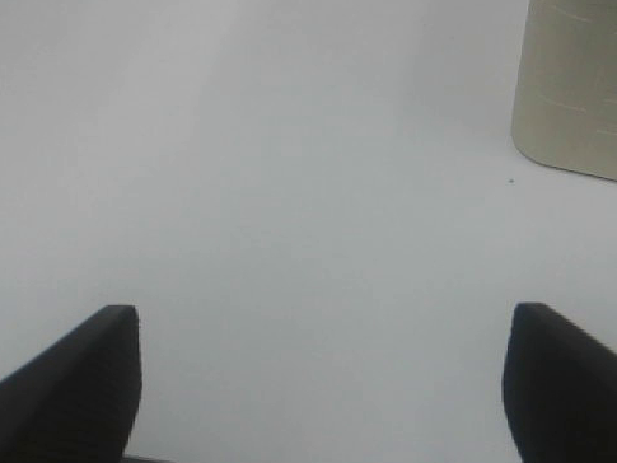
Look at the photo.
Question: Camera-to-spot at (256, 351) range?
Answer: Around 37.9 cm.

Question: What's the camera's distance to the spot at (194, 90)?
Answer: Around 51.5 cm.

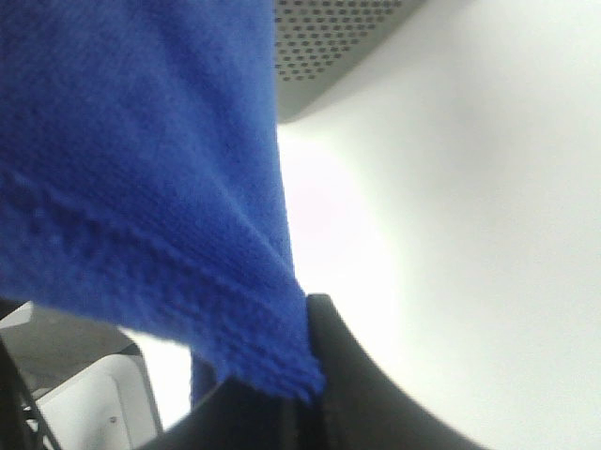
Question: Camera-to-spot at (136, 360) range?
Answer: Around 65.5 cm.

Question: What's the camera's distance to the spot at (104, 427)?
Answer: Around 61.2 cm.

